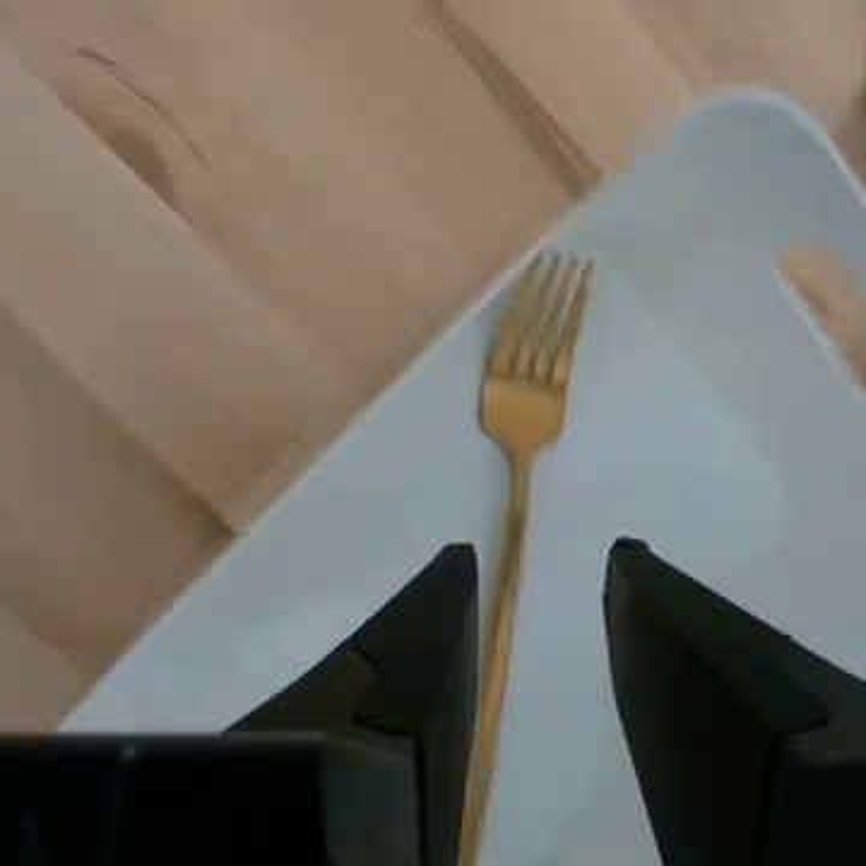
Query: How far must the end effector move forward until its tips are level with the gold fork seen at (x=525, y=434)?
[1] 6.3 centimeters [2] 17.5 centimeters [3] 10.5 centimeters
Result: 3
